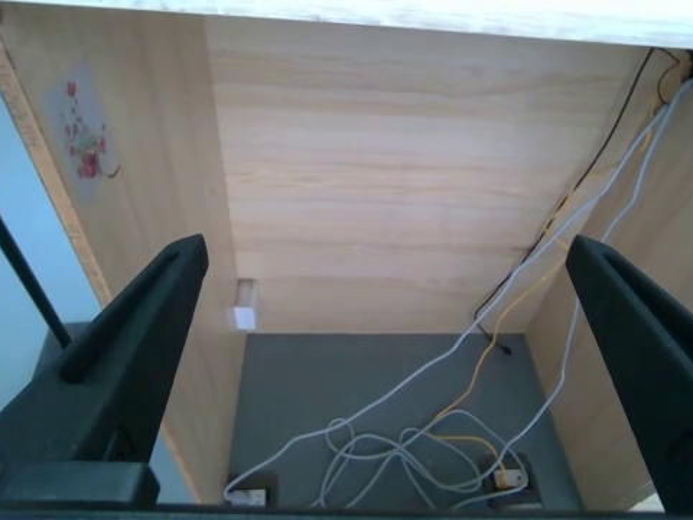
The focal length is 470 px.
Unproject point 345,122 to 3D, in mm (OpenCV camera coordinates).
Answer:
(-2, -220, 795)

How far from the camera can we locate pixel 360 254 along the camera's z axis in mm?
1002

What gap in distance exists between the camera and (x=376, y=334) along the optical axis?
3.874ft

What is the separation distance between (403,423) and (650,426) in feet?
3.288

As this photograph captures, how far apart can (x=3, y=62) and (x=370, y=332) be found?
0.996 meters

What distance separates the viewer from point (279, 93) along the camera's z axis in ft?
2.471

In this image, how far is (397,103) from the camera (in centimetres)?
77.8

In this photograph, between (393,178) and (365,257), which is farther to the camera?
(365,257)

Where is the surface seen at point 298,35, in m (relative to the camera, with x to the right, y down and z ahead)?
(-0.069, -0.315, 0.699)

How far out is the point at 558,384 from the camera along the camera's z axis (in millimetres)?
1067

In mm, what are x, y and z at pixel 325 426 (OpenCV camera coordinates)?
(-45, 354, 1025)

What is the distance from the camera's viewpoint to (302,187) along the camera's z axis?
877 millimetres

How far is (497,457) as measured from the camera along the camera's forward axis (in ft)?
3.341

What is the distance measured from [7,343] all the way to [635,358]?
1363 millimetres

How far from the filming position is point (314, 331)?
116.8cm

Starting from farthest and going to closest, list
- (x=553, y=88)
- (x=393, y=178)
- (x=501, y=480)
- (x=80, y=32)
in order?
(x=501, y=480), (x=393, y=178), (x=553, y=88), (x=80, y=32)

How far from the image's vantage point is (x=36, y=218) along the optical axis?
1.426 metres

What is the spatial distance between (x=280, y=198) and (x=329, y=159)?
0.120 m

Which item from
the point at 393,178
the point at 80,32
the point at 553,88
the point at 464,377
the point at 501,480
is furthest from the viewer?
the point at 464,377

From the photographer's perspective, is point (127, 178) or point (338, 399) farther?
point (338, 399)

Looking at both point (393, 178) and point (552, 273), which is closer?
point (393, 178)

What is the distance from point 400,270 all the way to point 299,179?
0.312 meters

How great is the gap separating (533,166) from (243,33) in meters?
0.535
